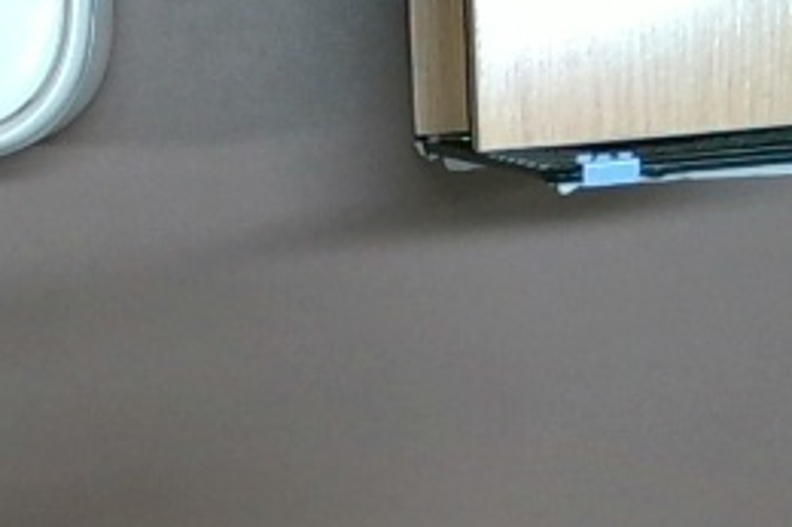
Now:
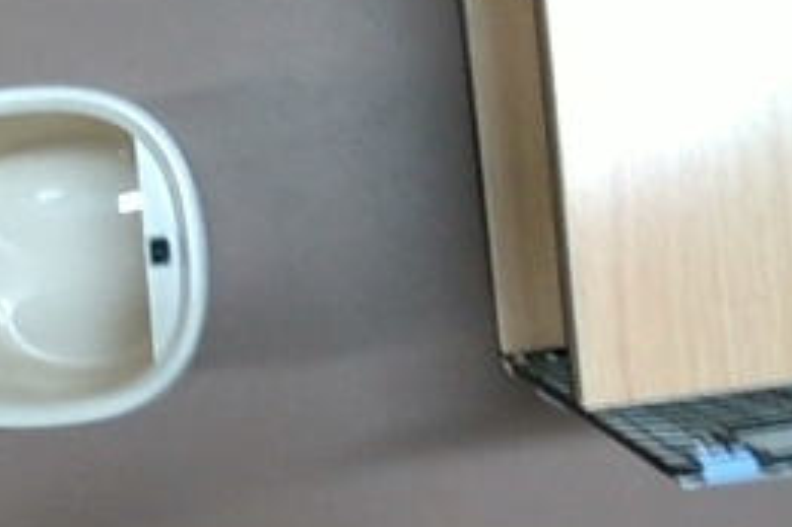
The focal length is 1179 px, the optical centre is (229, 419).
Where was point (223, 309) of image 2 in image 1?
[125, 73]
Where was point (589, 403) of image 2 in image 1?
[485, 146]
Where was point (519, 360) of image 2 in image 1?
[432, 141]
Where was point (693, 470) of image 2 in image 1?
[571, 170]
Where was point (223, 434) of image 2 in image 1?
[122, 212]
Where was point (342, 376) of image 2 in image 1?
[249, 155]
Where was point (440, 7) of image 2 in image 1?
out of view
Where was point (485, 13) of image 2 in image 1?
out of view
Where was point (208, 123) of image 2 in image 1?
out of view
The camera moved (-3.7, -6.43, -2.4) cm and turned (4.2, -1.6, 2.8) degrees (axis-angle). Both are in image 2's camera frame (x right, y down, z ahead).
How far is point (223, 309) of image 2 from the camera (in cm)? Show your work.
Same point in image 1: (125, 73)
Lens distortion: small
With the camera's turn undone = (125, 73) rotated by (-4.2, 1.6, -2.8) degrees = (145, 170)
Shift in y = 170 - 309 = -139 px
Pixels from centre = 170 - 419 = -249 px
Depth = (focal length * move down - pixels from centre * move ahead) / shift = (1179 * (-6.43) - (-249) * (-2.4)) / (-139) = (-7580.97 - 597.6) / (-139) = -8178.57 / (-139) = 58.8 cm
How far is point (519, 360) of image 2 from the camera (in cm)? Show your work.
Same point in image 1: (432, 141)
Lens distortion: small
With the camera's turn undone = (432, 141) rotated by (-4.2, 1.6, -2.8) degrees = (451, 219)
Shift in y = 219 - 360 = -141 px
Pixels from centre = 219 - 419 = -200 px
Depth = (focal length * move down - pixels from centre * move ahead) / shift = (1179 * (-6.43) - (-200) * (-2.4)) / (-141) = (-7580.97 - 480) / (-141) = -8060.97 / (-141) = 57.2 cm
